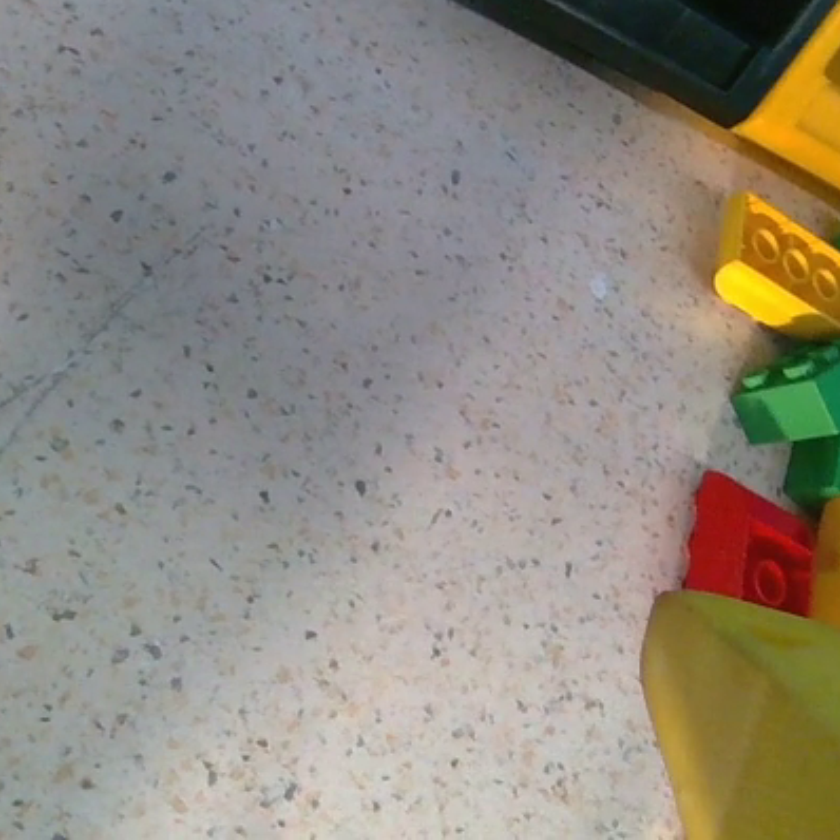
In the camera view, which horizontal direction from the green brick at pixel (824,387) is the gripper in?
Answer:
left
Would advancing the gripper 13 cm along its pointing direction carry the fingertips beyond the point level with the yellow brick at pixel (781,275)? Return a boolean.
Answer:
false
To come in line with the stationary gripper, must the yellow brick at pixel (781,275) move to the left? Return a boolean.
Answer:
true
Would the fingertips overshoot the green brick at pixel (824,387) if the gripper advanced 40 cm? Return a boolean.
Answer:
true
